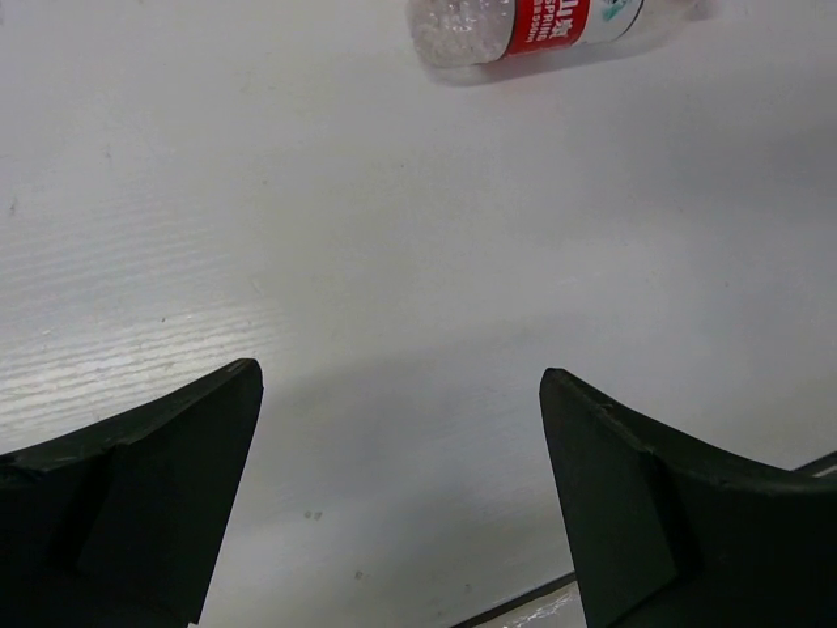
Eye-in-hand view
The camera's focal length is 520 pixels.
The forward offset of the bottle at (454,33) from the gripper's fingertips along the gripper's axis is 0.211 meters.
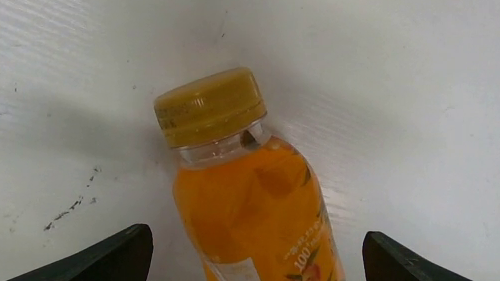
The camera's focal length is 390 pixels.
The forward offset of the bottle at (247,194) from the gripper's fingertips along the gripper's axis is 0.006 meters.
